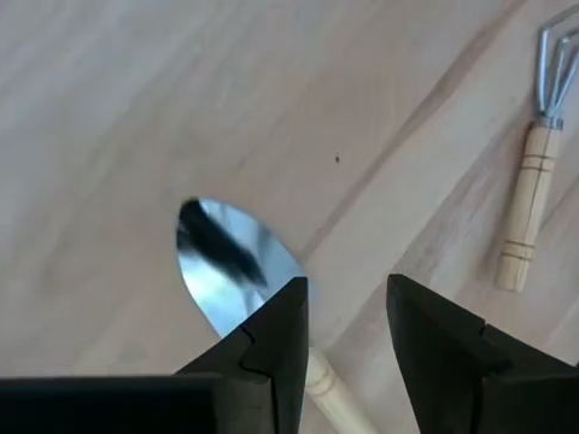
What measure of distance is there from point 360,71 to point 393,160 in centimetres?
4.8

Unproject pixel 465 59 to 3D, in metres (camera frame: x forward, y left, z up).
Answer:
(0.210, -0.097, 0.087)

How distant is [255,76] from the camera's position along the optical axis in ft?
0.563

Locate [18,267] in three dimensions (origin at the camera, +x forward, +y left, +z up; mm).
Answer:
(152, 103, -19)

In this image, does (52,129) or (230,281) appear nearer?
(52,129)

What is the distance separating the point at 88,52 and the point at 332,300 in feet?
0.505

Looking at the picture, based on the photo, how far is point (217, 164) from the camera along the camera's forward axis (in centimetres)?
17.2

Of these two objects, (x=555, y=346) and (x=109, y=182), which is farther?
(x=555, y=346)

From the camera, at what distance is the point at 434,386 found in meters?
0.074

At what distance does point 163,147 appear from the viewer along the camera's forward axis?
16.3 centimetres

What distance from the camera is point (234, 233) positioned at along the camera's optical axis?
17.9 cm

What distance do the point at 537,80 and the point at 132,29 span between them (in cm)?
22.6

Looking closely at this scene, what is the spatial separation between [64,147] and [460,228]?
0.205 metres

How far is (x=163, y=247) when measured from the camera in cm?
17.0

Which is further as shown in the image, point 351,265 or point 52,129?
point 351,265

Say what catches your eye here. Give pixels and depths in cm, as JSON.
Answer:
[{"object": "trowel", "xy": [227, 259], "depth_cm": 17.9}]

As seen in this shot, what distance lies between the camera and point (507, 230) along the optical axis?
0.244 m

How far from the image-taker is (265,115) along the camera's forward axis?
6.93 inches
